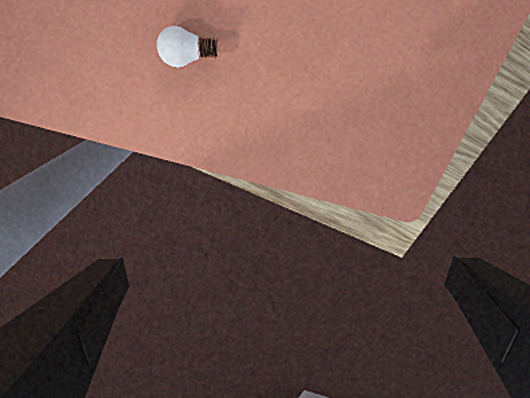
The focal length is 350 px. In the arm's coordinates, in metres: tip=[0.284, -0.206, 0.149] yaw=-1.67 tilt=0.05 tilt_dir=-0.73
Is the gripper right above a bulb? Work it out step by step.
Bulb: at (184, 47)
Where the gripper would land: (260, 132)
Gap right in the image ≈ -0.051 m
Gap up in the image ≈ 0.062 m
Image right, in the arm's axes = (cos(yaw), sin(yaw)) = (cos(-1.67), sin(-1.67)) = (-0.099, -0.995)
Image up, in the arm's axes = (-sin(yaw), cos(yaw)) = (0.995, -0.099)
Move = gap right × image right + gap up × image up = -0.051 × (-0.099, -0.995) + 0.062 × (0.995, -0.099) = (0.067, 0.045) m
Target = tip + move = (0.284, -0.206) + (0.067, 0.045) = (0.351, -0.161) m
Distance to move = √(0.067² + 0.045²) = 0.081 m
Lined up (within 0.02 m)? 0.081 ≥ 0.02, so no
